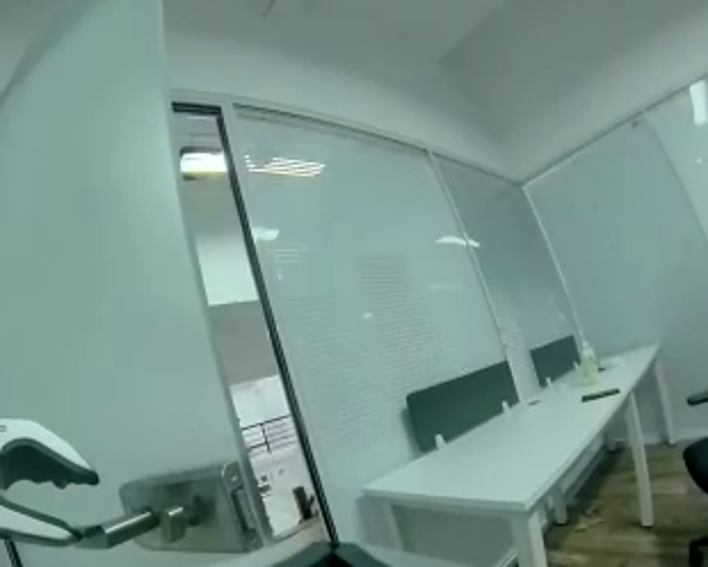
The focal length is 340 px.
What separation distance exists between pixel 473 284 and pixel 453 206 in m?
0.492

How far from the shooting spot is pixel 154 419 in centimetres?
76.1

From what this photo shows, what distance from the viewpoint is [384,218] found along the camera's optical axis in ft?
5.290

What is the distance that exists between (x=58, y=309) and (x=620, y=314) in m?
3.086

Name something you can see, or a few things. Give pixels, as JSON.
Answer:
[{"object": "handle", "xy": [163, 520]}]

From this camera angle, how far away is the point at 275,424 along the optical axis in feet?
3.082

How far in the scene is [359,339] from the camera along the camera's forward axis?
1.249m

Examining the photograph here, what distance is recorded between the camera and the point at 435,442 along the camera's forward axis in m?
1.188

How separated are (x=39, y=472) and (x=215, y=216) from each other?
1018 mm

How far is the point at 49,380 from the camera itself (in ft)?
2.149

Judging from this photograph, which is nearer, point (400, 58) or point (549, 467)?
point (549, 467)

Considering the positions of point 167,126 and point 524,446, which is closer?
point 524,446

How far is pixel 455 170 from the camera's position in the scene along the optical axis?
87.00 inches

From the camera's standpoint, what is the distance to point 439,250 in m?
1.751

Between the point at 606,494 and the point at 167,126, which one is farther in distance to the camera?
the point at 606,494

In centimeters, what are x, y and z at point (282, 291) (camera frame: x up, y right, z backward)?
(-2.3, -24.2, -115.3)

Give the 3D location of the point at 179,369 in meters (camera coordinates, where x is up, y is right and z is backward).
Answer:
(-0.220, -0.483, -0.857)

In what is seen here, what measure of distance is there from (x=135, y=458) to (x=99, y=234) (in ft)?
2.122
